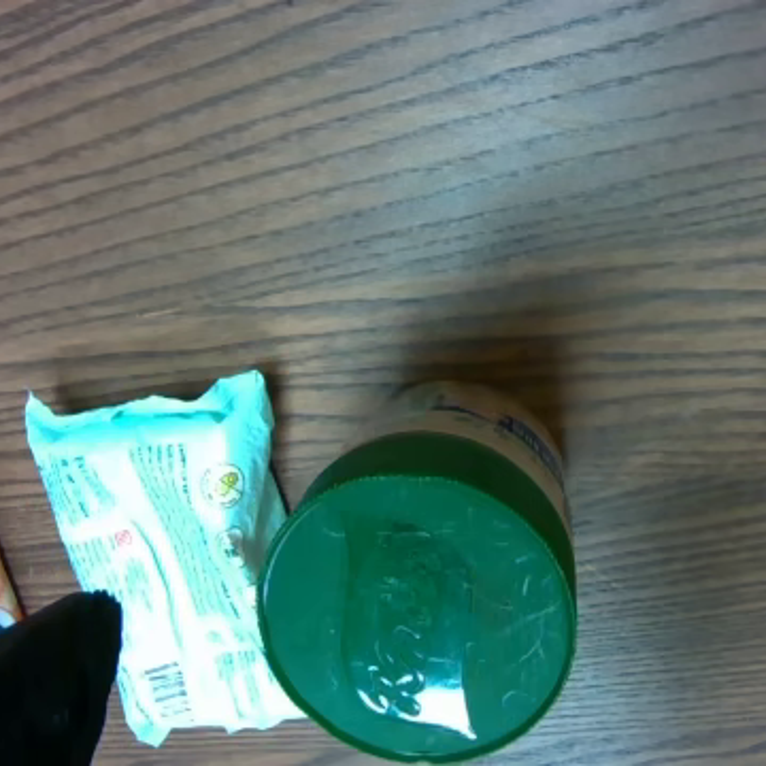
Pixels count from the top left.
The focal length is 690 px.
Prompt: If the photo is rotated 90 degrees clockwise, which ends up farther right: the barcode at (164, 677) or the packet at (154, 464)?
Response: the packet

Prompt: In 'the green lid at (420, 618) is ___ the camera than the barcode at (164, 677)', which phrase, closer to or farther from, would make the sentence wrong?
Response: farther from

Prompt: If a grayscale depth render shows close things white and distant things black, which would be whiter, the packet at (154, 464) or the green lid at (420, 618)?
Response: the green lid

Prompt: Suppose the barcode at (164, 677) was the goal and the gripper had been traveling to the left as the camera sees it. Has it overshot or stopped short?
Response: stopped short

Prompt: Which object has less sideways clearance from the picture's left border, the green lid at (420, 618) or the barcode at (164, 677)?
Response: the barcode

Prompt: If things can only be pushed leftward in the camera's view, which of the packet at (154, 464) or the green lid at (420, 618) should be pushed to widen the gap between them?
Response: the packet

